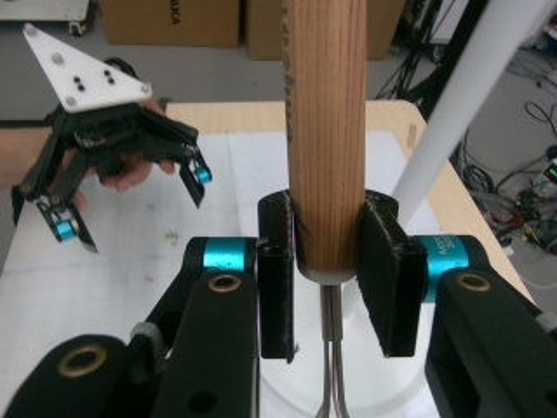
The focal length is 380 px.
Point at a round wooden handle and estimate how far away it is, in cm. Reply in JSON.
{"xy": [324, 33], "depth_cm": 8.0}
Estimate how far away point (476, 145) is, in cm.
163.3
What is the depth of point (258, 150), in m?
0.538
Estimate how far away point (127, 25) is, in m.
1.755
